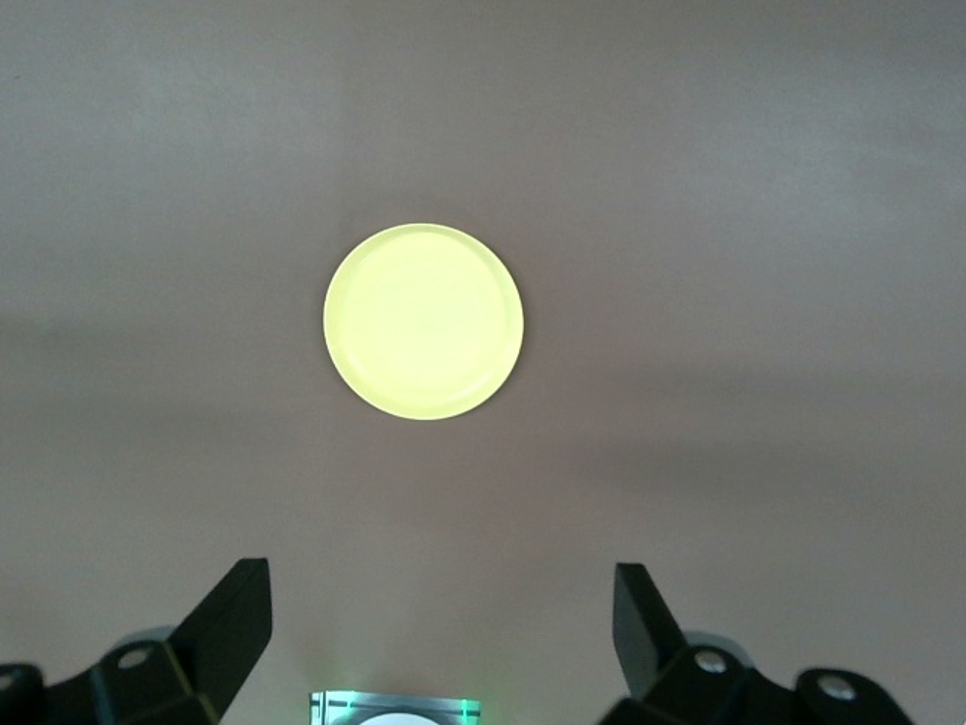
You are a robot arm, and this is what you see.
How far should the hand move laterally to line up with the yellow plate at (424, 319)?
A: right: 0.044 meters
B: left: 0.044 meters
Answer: B
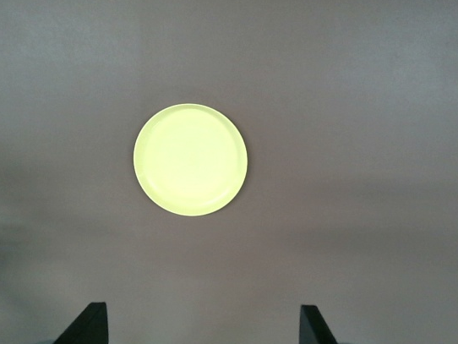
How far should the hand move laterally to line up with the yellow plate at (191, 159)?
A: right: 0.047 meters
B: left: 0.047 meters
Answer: B
